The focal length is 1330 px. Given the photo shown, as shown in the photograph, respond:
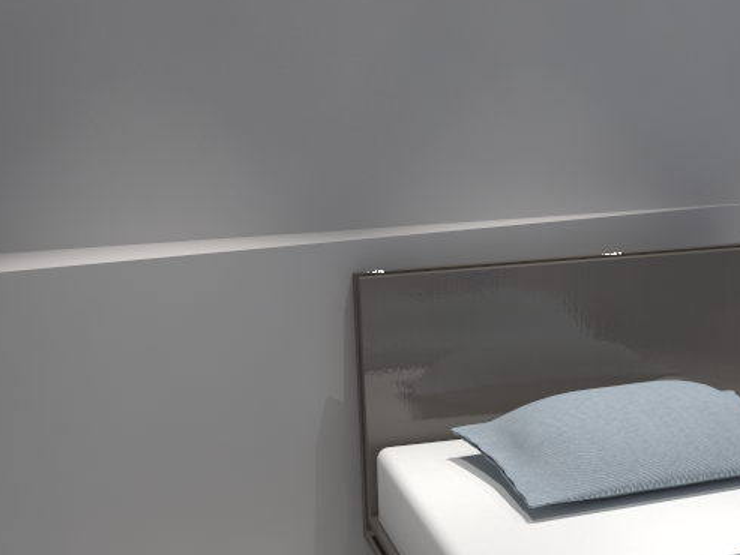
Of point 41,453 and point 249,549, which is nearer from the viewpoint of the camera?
point 41,453

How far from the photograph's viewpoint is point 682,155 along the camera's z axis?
3.46 m

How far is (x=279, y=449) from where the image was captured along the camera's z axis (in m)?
3.21

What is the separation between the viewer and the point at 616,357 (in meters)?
3.28

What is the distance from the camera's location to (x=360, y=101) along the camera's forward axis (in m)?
3.25

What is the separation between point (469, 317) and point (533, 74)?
25.5 inches

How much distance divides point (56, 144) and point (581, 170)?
4.28 ft

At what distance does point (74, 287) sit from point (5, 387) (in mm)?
267

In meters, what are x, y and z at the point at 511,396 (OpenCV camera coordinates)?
(0.34, 0.29, 3.23)

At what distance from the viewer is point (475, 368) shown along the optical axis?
3.20 metres

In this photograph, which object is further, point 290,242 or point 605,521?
point 290,242

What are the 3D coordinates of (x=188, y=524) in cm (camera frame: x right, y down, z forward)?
(-43, 58, 316)

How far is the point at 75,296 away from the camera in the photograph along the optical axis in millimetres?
2976

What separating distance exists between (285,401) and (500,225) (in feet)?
2.24

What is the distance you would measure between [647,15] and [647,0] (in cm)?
4

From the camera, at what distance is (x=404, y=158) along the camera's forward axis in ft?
10.8

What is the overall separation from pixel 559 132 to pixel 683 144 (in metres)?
0.35

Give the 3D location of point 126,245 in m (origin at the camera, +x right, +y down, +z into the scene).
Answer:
(-0.58, -0.08, 3.19)

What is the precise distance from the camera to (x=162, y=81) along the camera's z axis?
10.3ft

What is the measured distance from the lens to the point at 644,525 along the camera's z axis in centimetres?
262

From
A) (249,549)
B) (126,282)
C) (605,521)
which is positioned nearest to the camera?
(605,521)

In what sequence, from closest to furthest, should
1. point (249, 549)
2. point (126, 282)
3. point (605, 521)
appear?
point (605, 521)
point (126, 282)
point (249, 549)
